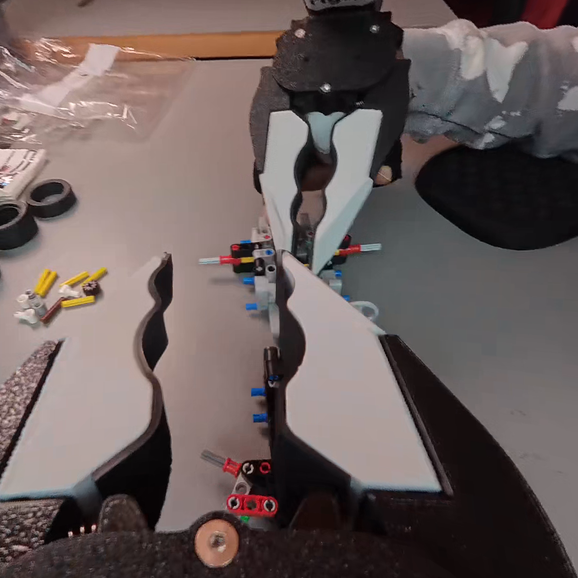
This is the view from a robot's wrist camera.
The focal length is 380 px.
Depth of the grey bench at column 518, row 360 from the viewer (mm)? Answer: Roughly 261 mm.
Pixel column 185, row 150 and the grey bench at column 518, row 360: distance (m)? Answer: I get 0.351 m.
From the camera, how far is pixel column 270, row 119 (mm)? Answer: 240 mm from the camera.
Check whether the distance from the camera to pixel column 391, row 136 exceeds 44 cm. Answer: nope
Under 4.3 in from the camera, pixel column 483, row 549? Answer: yep
